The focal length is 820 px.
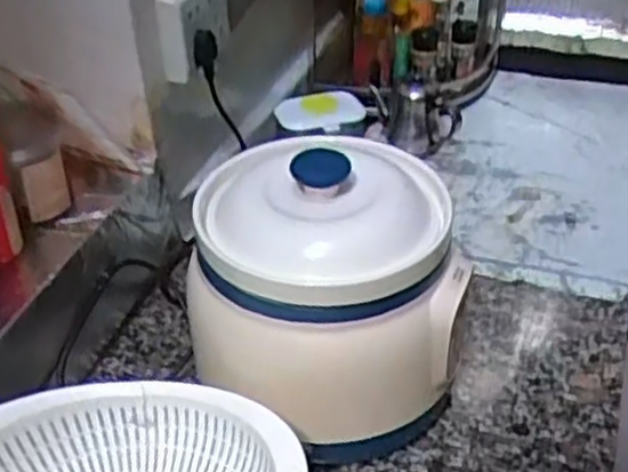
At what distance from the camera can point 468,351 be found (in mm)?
804

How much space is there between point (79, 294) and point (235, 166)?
219 mm

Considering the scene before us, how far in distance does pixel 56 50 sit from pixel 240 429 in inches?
16.84

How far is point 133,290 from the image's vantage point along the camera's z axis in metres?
0.88

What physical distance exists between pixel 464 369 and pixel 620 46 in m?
0.73

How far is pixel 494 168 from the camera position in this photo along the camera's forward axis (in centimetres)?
113.2

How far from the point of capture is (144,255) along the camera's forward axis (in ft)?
2.95

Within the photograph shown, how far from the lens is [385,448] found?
699mm

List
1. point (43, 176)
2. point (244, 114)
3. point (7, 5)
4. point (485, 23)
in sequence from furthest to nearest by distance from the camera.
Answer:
point (485, 23) → point (244, 114) → point (7, 5) → point (43, 176)

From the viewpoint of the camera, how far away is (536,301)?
0.86 m

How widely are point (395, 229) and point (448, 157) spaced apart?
1.755 feet

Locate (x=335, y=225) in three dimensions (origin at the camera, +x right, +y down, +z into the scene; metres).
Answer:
(0.016, -0.007, 0.623)

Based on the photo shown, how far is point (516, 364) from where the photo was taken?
78.5 cm

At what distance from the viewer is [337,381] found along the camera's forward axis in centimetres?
63.8

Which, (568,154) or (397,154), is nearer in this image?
(397,154)

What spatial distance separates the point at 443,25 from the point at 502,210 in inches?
14.01

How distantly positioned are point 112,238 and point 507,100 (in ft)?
2.25

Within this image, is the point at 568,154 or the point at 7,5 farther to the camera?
the point at 568,154

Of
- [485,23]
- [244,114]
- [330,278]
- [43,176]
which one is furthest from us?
[485,23]

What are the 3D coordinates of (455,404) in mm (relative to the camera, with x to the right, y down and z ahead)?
(130, 154, 744)

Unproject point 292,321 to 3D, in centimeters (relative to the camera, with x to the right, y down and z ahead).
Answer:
(-1.5, 6.3, 60.0)

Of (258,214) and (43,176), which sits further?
(43,176)

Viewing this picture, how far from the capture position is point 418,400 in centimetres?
66.8
